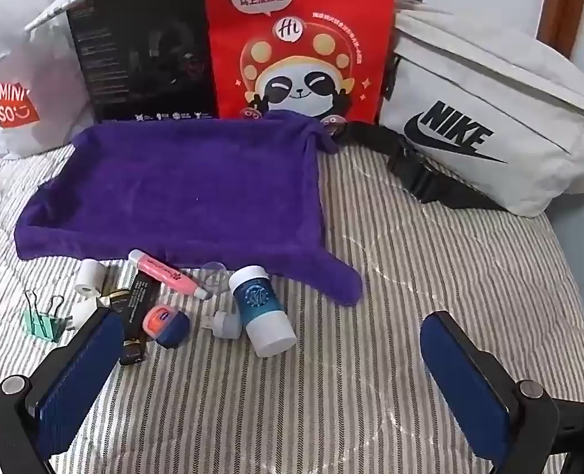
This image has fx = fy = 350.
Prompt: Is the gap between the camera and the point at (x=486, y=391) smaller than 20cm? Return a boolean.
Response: true

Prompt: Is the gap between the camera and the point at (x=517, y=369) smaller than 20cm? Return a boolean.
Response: false

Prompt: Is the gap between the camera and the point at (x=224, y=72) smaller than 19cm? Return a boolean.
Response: false

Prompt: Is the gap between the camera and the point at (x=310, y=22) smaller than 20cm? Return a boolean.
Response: false

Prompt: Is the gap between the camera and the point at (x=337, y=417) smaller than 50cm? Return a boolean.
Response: true

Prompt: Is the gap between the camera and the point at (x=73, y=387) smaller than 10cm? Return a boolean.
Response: true

